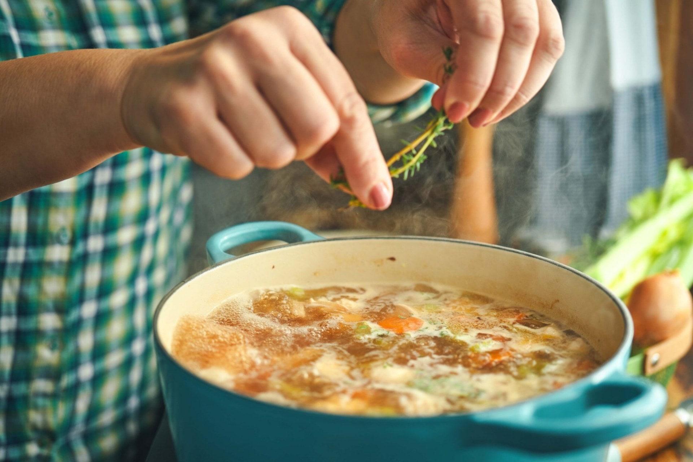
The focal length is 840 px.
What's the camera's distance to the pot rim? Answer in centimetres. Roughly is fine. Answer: Roughly 43 cm.
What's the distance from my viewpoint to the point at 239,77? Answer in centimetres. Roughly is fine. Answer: Roughly 46 cm.
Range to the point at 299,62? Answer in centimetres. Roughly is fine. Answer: Roughly 47 cm.
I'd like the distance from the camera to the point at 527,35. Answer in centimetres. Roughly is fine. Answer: Roughly 57 cm.
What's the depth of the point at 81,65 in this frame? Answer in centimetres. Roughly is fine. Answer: Roughly 54 cm.
